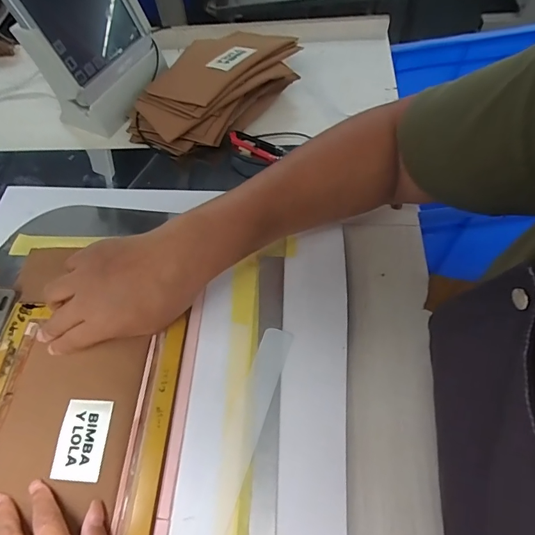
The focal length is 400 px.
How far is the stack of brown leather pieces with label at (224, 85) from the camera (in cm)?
51.0
